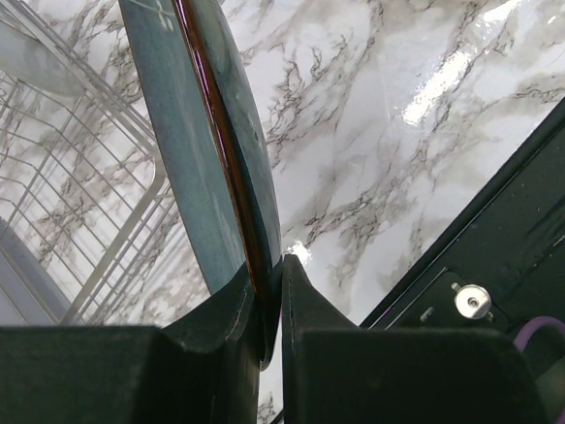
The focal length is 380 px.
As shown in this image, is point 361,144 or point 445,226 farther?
point 361,144

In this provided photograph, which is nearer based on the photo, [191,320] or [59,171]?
[191,320]

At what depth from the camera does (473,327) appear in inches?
12.80

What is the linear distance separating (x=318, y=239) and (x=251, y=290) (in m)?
0.281

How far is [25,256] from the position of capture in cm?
50.4

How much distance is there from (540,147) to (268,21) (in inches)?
11.70

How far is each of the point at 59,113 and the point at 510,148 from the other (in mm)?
530

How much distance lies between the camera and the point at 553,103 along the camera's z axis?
0.322 metres

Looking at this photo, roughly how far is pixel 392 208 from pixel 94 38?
43.0 cm

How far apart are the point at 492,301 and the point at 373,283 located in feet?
0.342

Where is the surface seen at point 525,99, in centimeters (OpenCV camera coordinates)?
(21.6, -10.0, 32.9)

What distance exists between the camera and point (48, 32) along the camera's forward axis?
1.663 ft

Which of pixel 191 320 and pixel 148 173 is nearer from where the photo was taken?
pixel 191 320

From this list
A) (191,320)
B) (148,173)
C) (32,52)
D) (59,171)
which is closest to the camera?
(191,320)

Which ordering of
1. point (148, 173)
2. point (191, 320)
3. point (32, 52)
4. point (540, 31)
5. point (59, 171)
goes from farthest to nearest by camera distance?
point (59, 171) → point (148, 173) → point (32, 52) → point (540, 31) → point (191, 320)

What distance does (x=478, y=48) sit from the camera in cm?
34.4

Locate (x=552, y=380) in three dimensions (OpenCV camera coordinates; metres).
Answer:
(0.227, 0.141, 0.309)

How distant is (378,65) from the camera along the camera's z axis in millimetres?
372

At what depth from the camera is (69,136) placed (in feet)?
1.620

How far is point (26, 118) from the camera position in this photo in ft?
1.705

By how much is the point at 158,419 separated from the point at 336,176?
0.355 meters

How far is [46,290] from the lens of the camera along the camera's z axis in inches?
19.25

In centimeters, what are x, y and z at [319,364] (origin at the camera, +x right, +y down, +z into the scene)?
(0.3, 1.3, 3.2)
